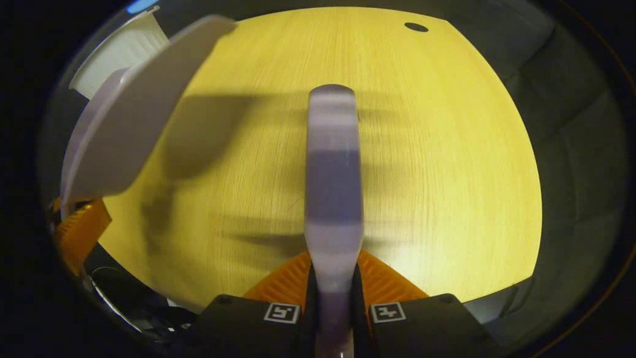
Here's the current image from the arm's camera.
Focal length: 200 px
what is distance of the bare tabletop at 458,165 to the camera
(in inches) Roughly is fine. Write numbers in words.
seven inches
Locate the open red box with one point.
no open red box visible
